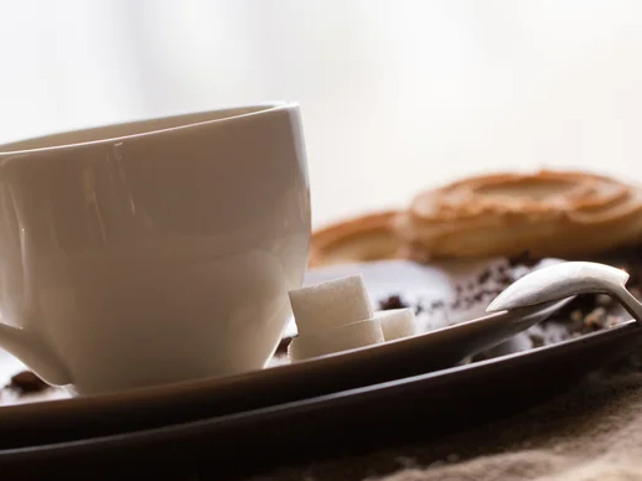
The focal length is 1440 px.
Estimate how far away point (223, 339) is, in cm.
30.7
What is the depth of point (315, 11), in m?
0.722
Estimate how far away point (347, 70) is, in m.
0.749
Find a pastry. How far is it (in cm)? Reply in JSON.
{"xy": [357, 241], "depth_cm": 54.8}
